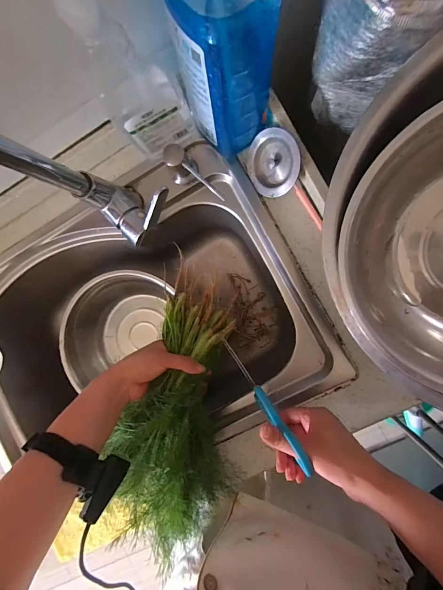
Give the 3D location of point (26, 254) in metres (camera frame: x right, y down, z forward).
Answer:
(-0.318, -0.065, 0.498)

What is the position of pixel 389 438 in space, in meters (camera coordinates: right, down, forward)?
(0.610, 0.521, 1.110)

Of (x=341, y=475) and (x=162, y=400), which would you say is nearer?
(x=341, y=475)

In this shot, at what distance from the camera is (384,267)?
1.256ft

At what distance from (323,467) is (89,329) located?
0.482m

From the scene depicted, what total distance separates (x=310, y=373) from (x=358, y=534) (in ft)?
0.707

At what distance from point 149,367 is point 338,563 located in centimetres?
30.8

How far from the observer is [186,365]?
1.402ft

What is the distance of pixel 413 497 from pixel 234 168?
43.7 cm

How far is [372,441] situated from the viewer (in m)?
1.151

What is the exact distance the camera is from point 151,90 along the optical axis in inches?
14.67

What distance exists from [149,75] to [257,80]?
131 mm

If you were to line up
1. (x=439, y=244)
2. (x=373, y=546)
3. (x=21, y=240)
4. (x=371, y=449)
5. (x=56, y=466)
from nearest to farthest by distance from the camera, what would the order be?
1. (x=56, y=466)
2. (x=439, y=244)
3. (x=373, y=546)
4. (x=21, y=240)
5. (x=371, y=449)

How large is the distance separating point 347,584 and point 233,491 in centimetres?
16.8

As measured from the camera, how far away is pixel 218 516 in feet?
1.432

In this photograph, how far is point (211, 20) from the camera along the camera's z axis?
24.5cm

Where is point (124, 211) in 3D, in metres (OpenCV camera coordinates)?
(-0.125, -0.108, 0.397)

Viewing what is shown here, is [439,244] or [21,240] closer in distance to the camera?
[439,244]

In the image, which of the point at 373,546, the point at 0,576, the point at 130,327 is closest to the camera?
the point at 0,576

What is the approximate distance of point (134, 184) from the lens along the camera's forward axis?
18.57 inches

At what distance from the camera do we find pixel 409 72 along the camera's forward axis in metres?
0.271

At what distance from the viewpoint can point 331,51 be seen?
303mm

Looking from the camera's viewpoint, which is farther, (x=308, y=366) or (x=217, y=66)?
(x=308, y=366)
